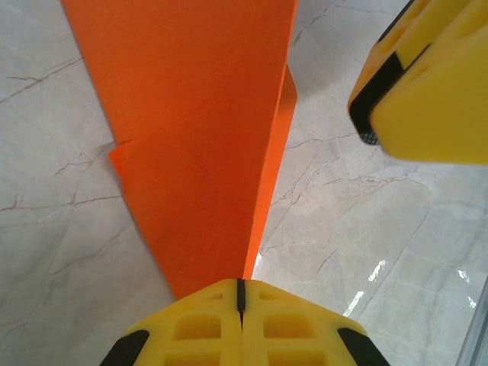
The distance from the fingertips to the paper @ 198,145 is 5.1 centimetres.
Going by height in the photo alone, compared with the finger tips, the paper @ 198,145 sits higher.
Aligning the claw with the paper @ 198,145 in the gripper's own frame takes 1.4 centimetres left and 4.0 centimetres up.
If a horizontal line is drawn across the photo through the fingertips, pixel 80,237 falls above it.
